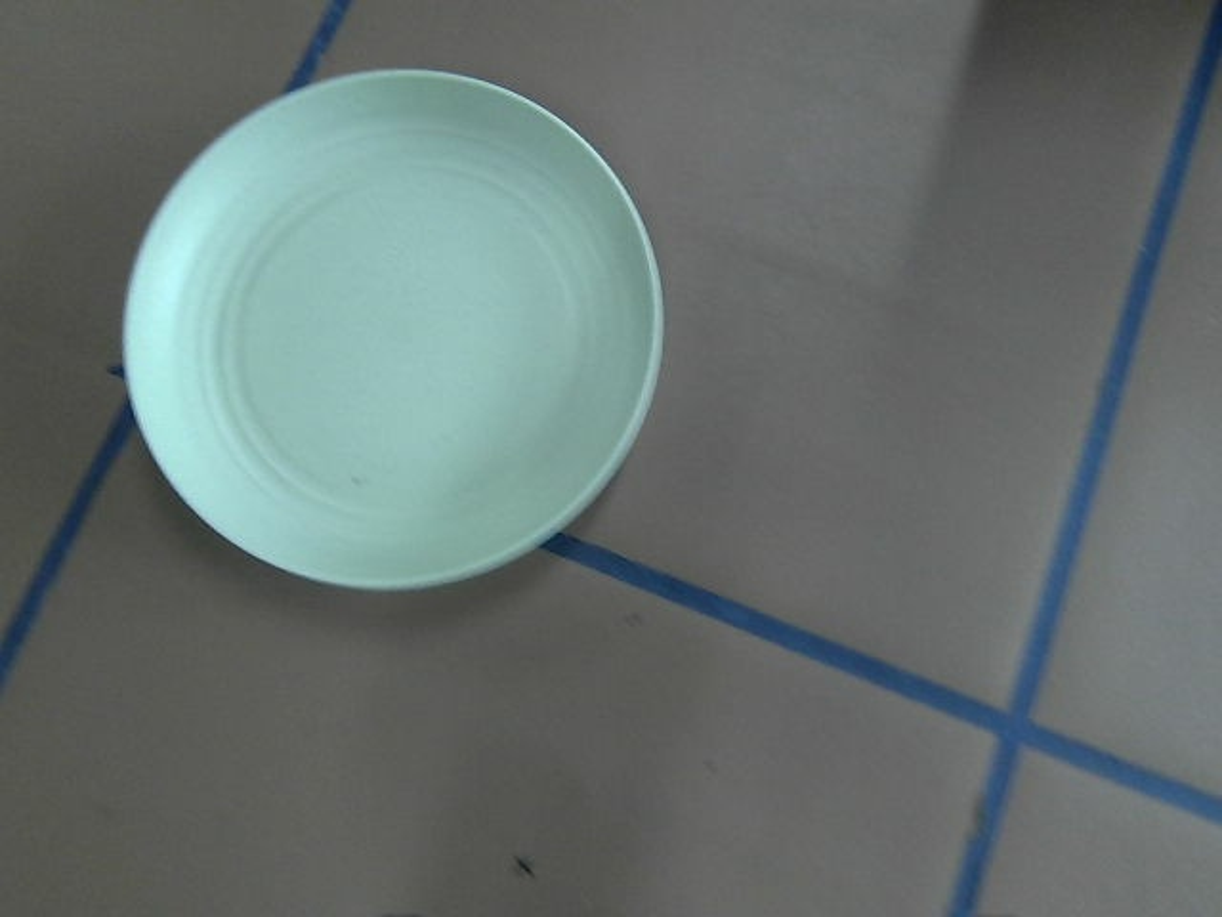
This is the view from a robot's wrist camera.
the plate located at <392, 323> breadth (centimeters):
22.9
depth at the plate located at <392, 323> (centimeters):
39.6
